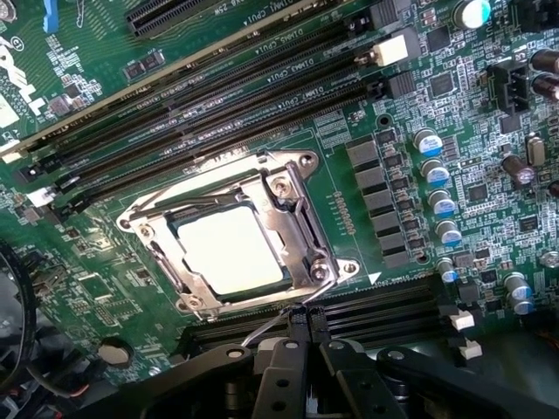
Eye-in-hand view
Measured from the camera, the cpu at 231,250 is 156 mm away.
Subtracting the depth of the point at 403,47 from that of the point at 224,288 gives 71 mm.
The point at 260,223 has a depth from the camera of 147 mm.
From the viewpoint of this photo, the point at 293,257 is 154 mm away.
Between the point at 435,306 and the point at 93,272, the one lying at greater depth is the point at 93,272.
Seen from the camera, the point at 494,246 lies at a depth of 146 mm.
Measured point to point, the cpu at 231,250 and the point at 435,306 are 99 mm apart.
